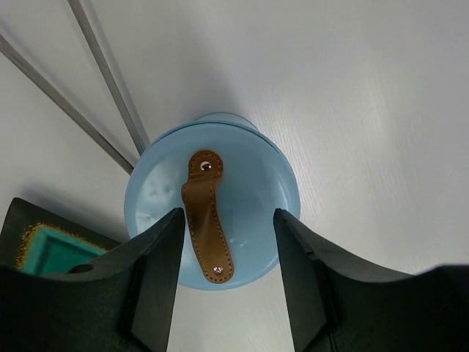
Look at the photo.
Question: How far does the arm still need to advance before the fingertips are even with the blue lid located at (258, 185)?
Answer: 1.0 inches

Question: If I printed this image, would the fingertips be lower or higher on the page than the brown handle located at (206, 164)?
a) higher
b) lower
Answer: b

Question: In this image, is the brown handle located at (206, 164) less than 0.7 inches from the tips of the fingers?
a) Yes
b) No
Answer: b

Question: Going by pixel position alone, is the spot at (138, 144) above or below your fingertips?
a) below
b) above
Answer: b

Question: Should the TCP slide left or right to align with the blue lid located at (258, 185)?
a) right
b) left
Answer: a

